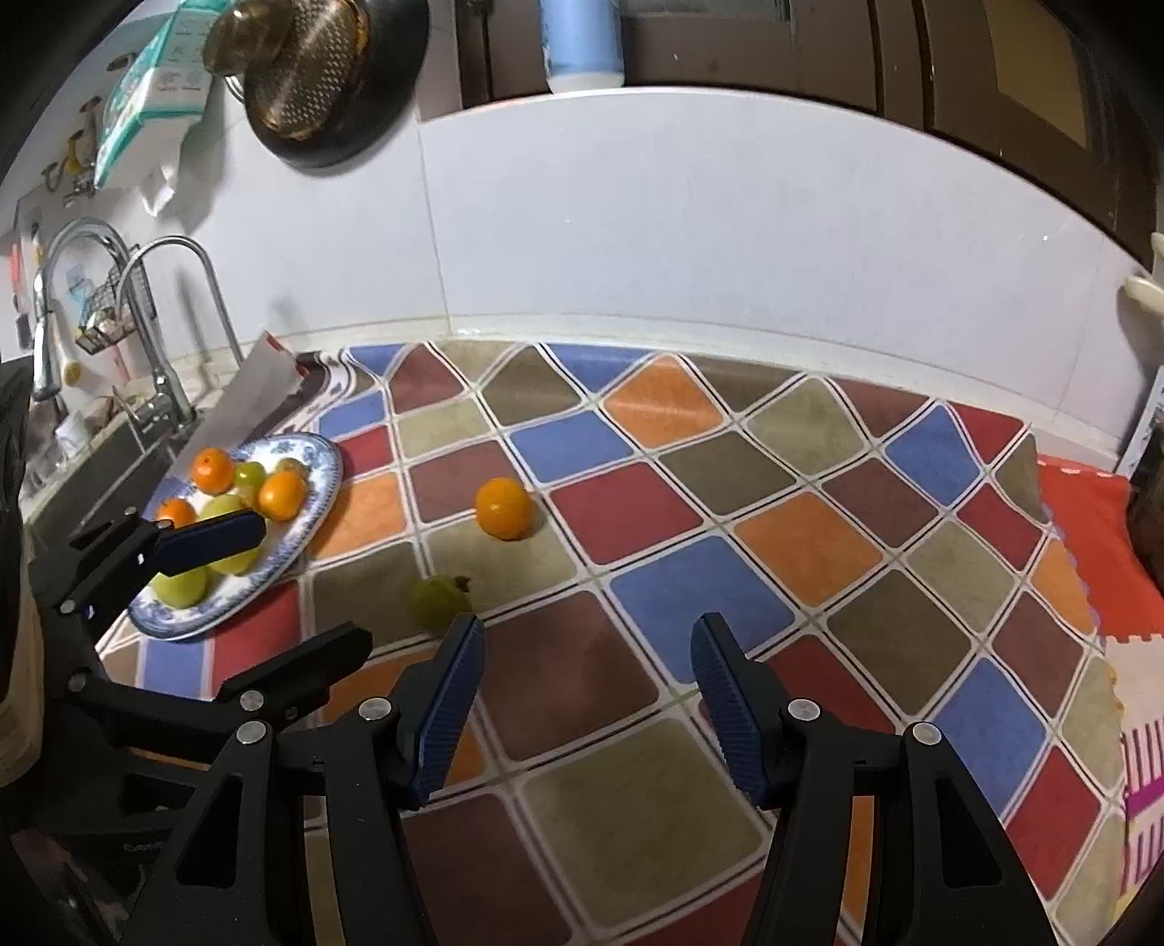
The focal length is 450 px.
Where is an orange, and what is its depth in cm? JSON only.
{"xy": [503, 507], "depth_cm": 23.0}
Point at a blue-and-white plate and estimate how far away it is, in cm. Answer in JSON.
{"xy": [232, 592], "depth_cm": 20.4}
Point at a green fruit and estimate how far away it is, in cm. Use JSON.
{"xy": [438, 599], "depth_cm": 18.9}
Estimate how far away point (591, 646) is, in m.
0.192
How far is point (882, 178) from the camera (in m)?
0.198
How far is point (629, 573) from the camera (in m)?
0.223
